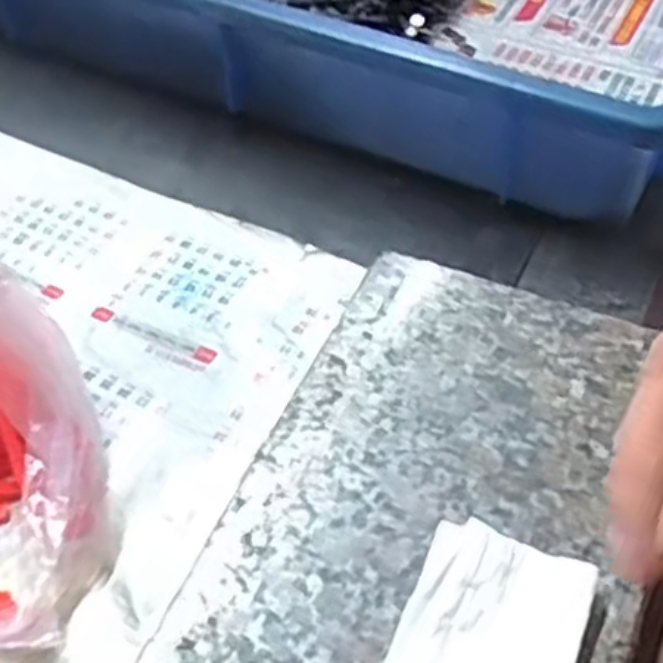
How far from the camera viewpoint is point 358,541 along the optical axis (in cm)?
31.0

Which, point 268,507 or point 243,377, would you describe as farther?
point 243,377

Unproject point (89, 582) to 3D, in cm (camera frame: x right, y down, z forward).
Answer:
(-8.3, 8.5, 33.2)

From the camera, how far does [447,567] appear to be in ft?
0.97

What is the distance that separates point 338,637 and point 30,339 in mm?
146

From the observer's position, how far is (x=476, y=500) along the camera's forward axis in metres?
0.32

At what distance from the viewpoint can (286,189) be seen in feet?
1.54

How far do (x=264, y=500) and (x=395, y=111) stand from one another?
193mm

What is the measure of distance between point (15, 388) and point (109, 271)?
107 mm

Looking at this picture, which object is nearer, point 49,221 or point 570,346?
point 570,346

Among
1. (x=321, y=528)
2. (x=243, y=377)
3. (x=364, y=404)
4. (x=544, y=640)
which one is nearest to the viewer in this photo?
(x=544, y=640)

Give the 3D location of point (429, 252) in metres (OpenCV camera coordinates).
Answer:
(0.045, -0.036, 0.433)

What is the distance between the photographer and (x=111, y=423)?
37.2 centimetres

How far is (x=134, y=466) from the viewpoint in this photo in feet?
1.18

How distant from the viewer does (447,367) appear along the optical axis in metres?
0.35

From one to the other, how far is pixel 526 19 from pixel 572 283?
0.21 metres

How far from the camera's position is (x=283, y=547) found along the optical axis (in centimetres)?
31.0

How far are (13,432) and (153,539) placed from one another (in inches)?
2.42

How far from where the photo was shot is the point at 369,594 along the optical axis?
0.977 ft

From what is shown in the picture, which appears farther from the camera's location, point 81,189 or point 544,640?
point 81,189

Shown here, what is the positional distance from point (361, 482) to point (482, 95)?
0.17 m

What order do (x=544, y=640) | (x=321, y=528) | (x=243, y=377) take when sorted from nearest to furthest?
(x=544, y=640), (x=321, y=528), (x=243, y=377)

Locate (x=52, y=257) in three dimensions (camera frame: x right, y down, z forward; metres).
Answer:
(-0.128, -0.034, 0.437)
